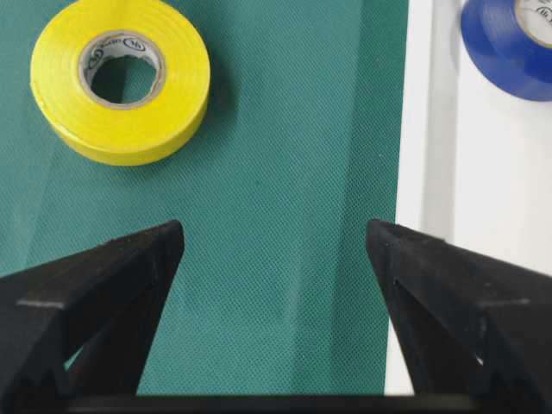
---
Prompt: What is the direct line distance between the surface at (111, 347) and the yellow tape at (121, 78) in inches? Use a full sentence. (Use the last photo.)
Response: The distance from the surface at (111, 347) to the yellow tape at (121, 78) is 6.4 in.

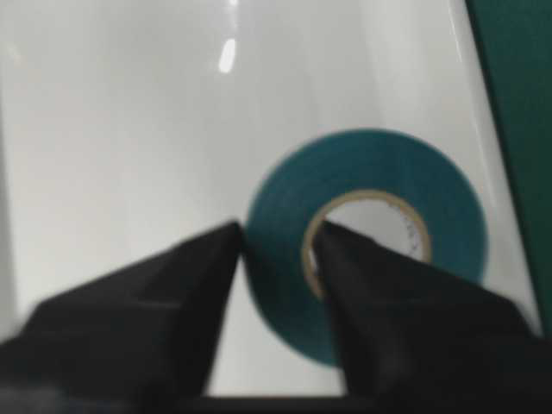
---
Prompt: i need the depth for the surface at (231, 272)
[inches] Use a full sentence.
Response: The depth of the surface at (231, 272) is 5.9 in.

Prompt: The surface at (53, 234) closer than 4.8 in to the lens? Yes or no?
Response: No

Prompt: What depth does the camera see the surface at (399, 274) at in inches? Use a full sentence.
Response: Measured from the camera, the surface at (399, 274) is 4.0 in away.

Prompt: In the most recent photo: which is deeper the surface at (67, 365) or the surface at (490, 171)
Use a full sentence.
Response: Of the surface at (67, 365) and the surface at (490, 171), the one farther from the camera is the surface at (490, 171).

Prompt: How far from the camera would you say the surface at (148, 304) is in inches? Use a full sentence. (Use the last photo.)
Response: From where the picture was taken, the surface at (148, 304) is about 3.5 in away.

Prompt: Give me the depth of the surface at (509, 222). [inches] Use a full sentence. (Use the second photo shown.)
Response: The surface at (509, 222) is at a depth of 9.4 in.

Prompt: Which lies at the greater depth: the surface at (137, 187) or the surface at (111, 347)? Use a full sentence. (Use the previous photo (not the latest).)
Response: Of the two, the surface at (137, 187) and the surface at (111, 347), the farther is the surface at (137, 187).

